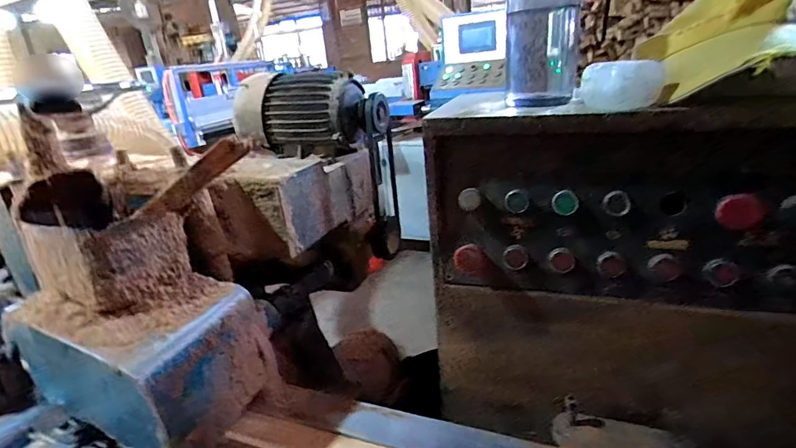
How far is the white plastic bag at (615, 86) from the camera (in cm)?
46.5
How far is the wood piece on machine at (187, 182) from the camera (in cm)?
59.1
